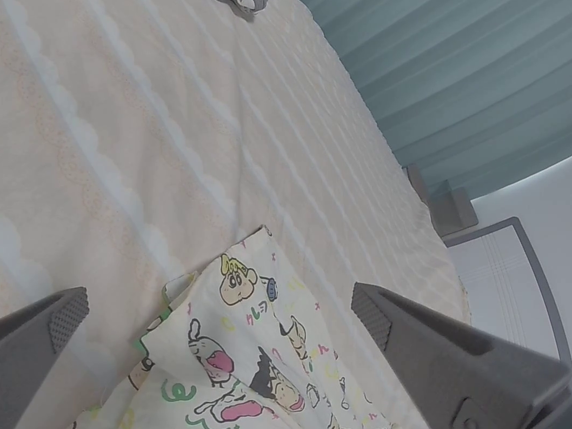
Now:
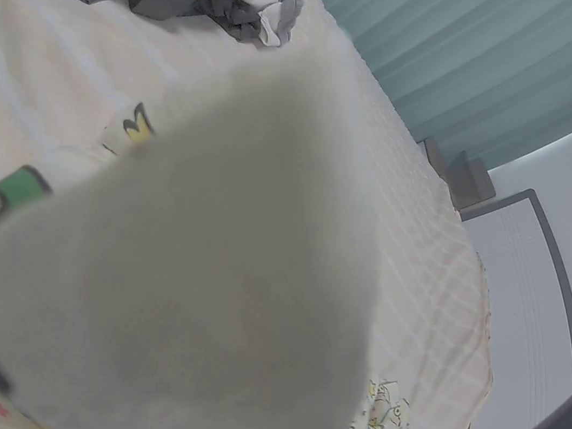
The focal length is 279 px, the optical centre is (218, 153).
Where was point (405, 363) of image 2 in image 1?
[379, 365]
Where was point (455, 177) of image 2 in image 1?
[437, 206]
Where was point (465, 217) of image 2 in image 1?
[446, 243]
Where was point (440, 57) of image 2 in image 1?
[426, 80]
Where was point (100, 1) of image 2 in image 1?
out of view
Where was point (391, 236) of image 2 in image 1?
[364, 222]
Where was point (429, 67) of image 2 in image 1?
[414, 90]
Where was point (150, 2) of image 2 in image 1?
out of view
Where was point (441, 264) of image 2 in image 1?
[420, 274]
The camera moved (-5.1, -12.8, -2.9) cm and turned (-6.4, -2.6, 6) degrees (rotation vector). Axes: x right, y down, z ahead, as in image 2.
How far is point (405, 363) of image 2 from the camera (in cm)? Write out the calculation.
Match in image 1: (379, 365)
Lens distortion: too large to triangulate
Estimated depth ≈ 37.9 cm
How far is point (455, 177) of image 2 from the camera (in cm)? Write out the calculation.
Match in image 1: (437, 206)
Lens distortion: too large to triangulate
Estimated depth ≈ 132.7 cm
